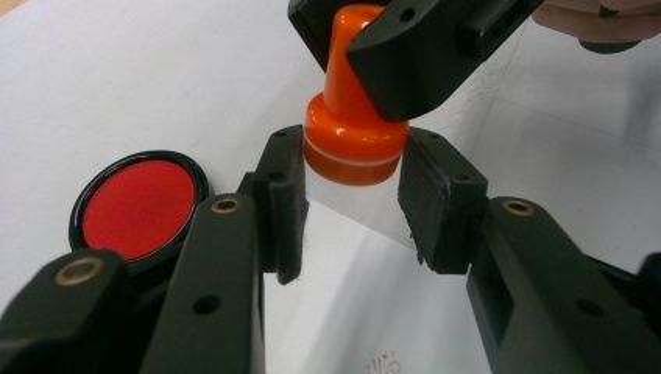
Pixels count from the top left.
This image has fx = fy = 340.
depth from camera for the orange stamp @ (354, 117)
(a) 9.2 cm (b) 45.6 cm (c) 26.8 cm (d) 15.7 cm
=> a
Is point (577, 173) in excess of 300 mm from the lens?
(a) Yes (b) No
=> b
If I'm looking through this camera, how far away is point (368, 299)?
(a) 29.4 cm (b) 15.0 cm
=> b
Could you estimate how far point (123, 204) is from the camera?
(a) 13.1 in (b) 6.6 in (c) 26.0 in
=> b
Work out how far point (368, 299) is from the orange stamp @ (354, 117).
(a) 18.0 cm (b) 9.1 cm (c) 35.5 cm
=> b
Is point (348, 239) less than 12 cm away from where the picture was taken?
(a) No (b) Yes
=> a
